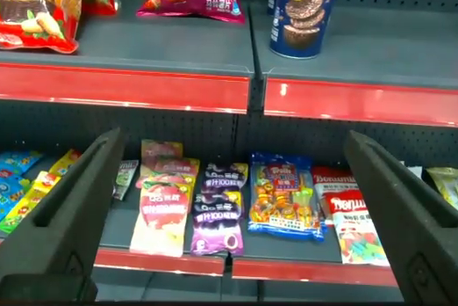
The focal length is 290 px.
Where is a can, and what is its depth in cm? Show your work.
Location: (304, 5)
Endpoints: (273, 17), (326, 25)
Apparent size = √((326 − 273)² + (25 − 17)²) = 54 px
True size ≈ 6.1 cm
Distance from the camera = focal length × true size / apparent size = 290 × 6.1 / 54 = 32.8 cm
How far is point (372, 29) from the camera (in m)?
0.438
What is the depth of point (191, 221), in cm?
64.2
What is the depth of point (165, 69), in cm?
30.3
